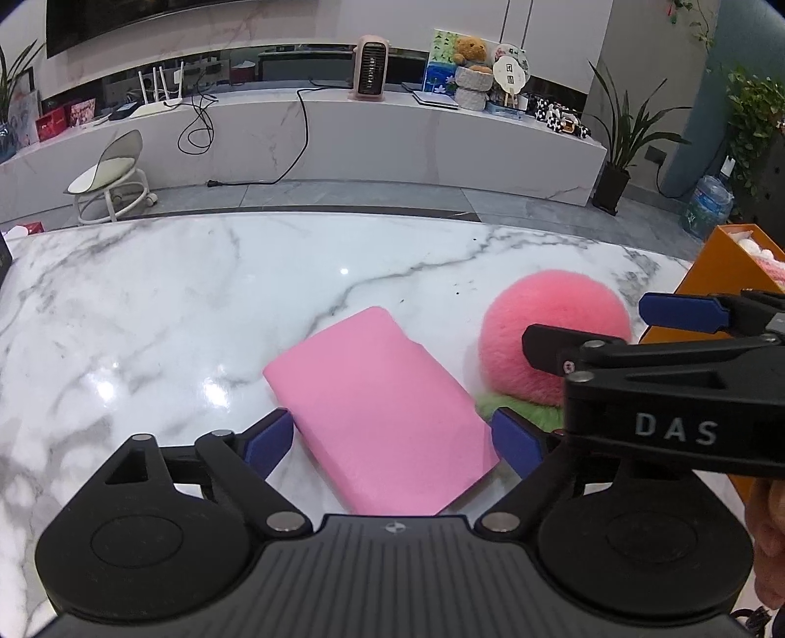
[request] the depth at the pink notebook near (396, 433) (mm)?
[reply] about 147 mm
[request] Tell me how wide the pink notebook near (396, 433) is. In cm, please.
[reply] about 7.0 cm
